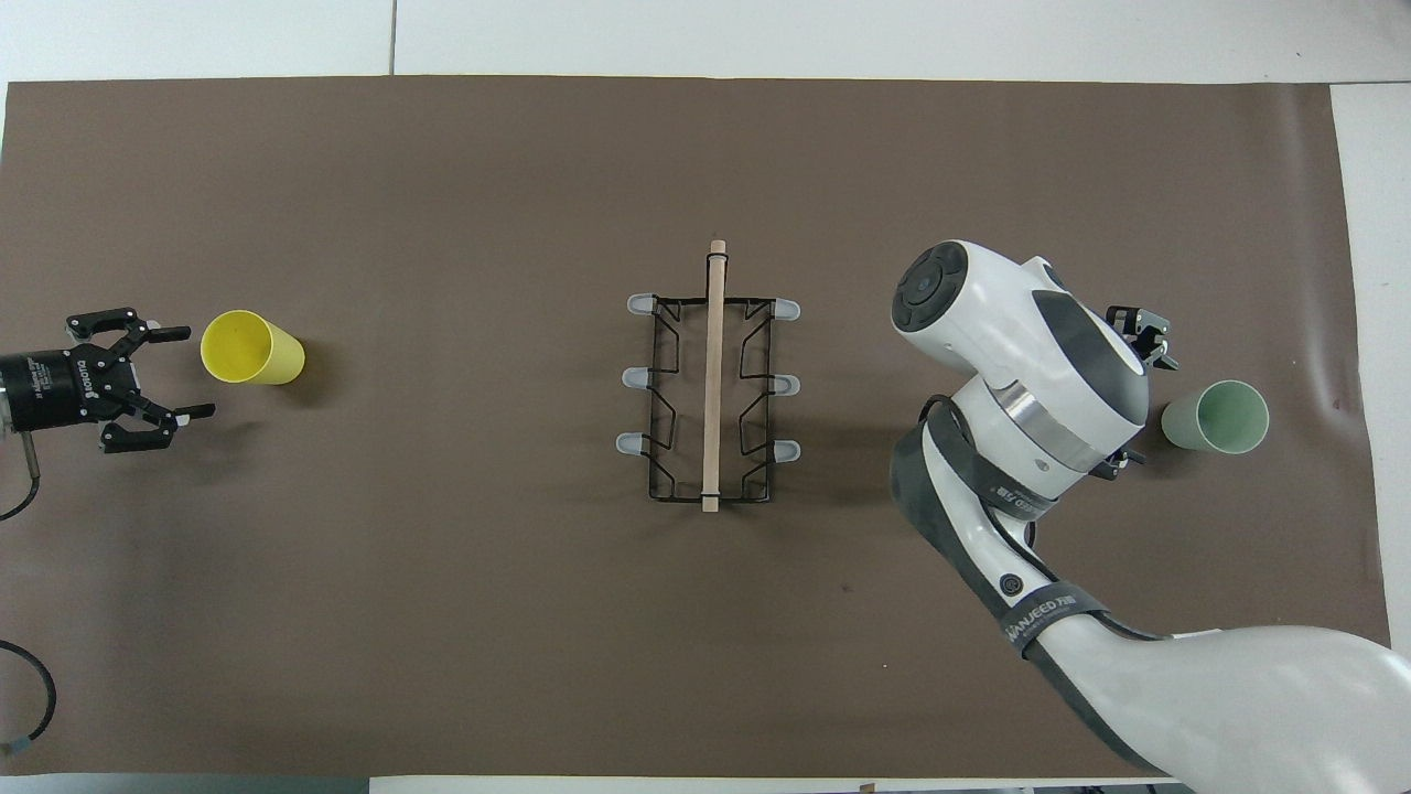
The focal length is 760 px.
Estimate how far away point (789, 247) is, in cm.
87.8
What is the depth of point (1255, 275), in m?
0.877
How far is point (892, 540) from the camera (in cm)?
84.2
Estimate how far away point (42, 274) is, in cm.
88.0
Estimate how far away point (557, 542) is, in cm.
84.1
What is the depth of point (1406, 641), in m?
0.822
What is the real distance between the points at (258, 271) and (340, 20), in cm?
32.1
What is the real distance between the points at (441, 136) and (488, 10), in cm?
17.0
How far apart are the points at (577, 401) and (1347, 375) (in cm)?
87.1
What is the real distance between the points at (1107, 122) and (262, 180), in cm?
99.6
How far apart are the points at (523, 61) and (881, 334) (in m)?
0.537
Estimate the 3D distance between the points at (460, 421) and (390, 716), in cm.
32.4
